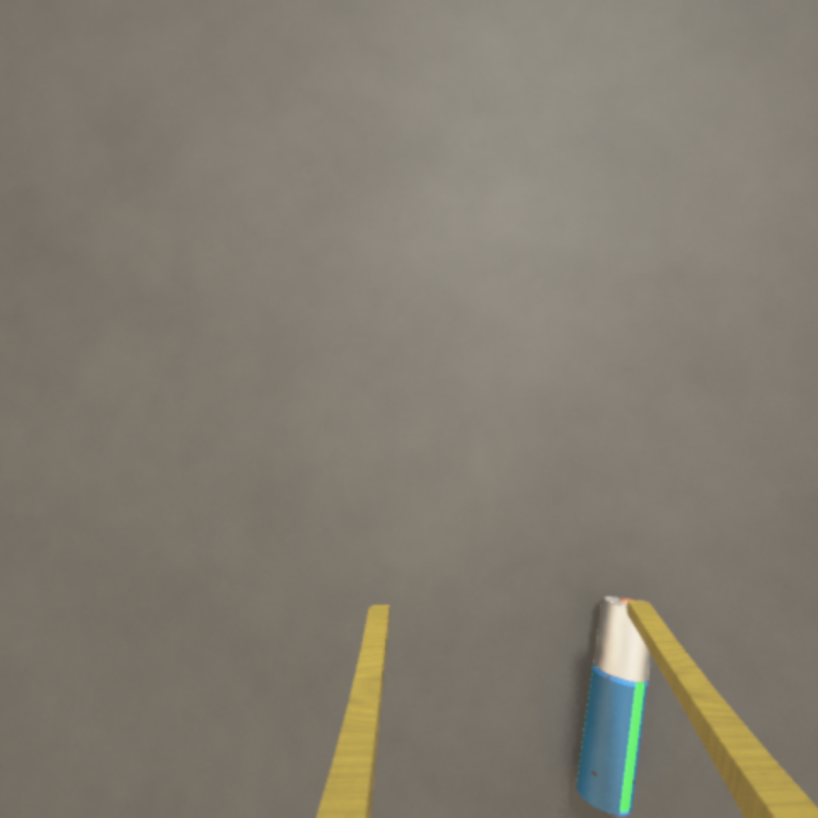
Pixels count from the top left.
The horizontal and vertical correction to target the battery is 3.8 centimetres to the right and 4.4 centimetres down.
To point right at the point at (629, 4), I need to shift 6.8 centimetres to the right and 21.7 centimetres up.
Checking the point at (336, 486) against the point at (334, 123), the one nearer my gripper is the point at (336, 486).
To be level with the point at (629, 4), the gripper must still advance 13.4 centimetres.
